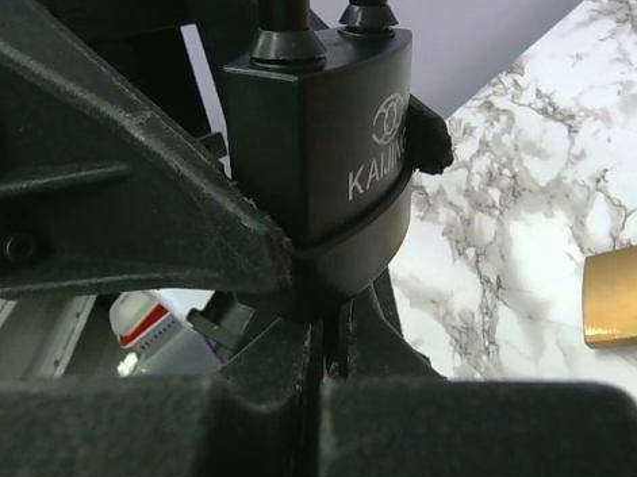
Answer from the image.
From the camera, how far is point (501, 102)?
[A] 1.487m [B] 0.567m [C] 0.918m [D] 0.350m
[B]
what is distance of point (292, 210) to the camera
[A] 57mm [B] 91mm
[B]
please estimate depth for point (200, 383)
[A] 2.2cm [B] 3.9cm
[B]
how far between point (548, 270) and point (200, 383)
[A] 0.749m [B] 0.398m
[B]
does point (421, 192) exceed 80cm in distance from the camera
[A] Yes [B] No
[B]
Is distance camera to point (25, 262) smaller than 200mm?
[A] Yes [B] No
[A]
